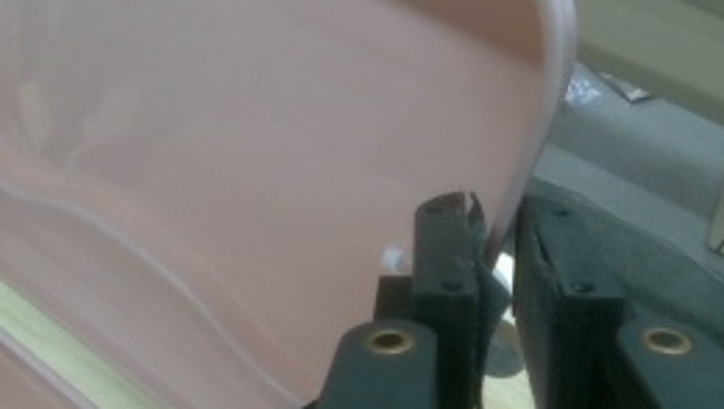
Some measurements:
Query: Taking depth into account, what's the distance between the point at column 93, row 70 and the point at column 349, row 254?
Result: 0.108 meters.
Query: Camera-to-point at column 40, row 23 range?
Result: 0.211 meters.
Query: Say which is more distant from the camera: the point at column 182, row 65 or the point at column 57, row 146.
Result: The point at column 57, row 146.
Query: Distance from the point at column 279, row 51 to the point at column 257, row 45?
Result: 0.008 meters.
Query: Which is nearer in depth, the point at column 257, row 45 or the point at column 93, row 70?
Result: The point at column 257, row 45.
